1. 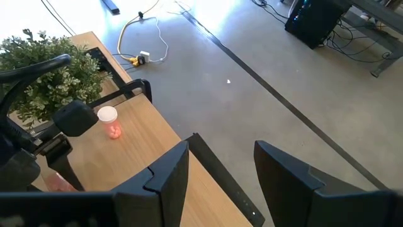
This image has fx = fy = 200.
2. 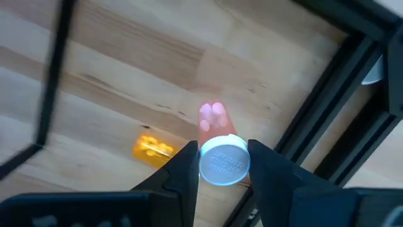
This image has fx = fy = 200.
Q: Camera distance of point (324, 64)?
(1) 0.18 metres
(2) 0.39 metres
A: (1)
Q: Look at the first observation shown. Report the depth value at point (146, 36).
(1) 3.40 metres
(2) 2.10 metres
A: (2)
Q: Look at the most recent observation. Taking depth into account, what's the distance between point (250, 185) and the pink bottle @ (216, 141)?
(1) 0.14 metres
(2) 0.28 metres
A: (1)
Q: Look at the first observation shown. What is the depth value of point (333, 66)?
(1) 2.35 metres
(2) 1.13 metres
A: (1)
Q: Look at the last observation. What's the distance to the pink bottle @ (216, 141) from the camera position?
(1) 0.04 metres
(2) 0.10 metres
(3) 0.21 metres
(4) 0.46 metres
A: (2)
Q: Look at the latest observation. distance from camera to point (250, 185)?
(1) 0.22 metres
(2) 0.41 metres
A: (1)
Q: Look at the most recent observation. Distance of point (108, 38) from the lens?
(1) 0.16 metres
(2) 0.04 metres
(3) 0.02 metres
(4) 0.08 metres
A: (1)
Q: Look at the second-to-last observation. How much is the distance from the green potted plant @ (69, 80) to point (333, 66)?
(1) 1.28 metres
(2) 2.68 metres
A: (2)
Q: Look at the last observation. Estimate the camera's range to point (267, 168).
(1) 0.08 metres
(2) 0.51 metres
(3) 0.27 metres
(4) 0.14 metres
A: (1)
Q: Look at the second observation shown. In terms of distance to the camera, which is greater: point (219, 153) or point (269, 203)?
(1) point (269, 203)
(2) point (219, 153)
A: (2)
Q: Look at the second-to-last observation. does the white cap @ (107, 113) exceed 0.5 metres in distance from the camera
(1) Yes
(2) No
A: (2)
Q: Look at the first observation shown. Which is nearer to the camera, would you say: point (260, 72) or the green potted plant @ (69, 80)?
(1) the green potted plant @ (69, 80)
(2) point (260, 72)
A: (1)
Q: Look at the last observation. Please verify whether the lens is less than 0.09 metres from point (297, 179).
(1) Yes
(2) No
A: (1)
